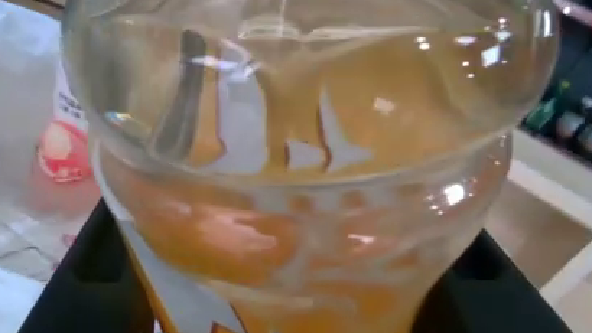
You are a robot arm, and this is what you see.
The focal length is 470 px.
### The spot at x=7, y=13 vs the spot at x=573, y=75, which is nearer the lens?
The nearer one is the spot at x=7, y=13.

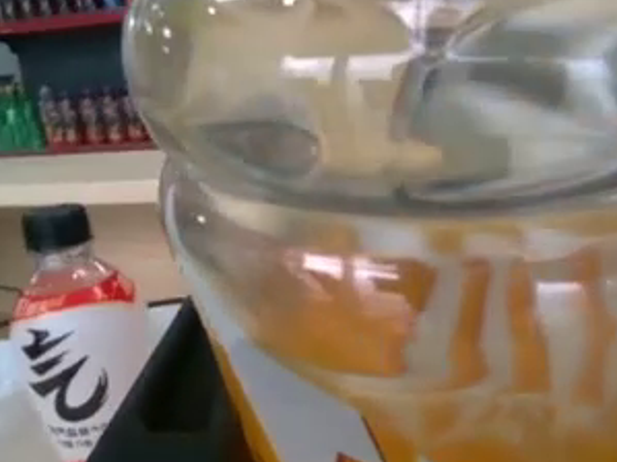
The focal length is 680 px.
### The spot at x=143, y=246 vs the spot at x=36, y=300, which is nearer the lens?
The nearer one is the spot at x=36, y=300.

